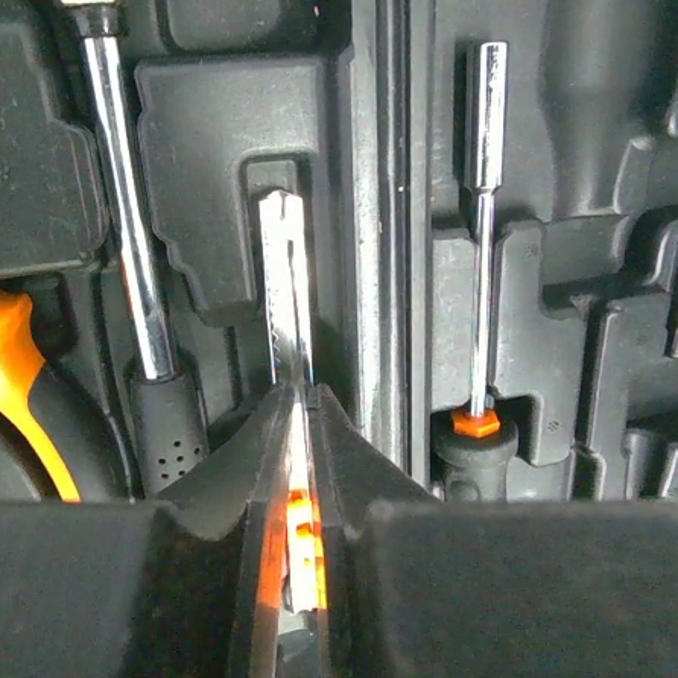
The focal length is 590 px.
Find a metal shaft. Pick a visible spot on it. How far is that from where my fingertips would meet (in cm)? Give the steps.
Where the fingertips would meet: pixel (297, 394), depth ~ 14.9 cm
Metal shaft: pixel (154, 344), depth ~ 13.6 cm
Ahead = object depth - fingertip depth = 13.6 - 14.9 = -1.3 cm
Right of the fingertips ~ -3.3 cm
Down from the fingertips ~ -1.3 cm
Distance = sqrt(ahead**2 + right**2 + down**2) = sqrt((-1.3)**2 + (-3.3)**2 + (-1.3)**2) = 3.8 cm
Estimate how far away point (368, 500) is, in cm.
7.7
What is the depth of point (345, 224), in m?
0.137
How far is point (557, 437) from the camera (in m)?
0.179
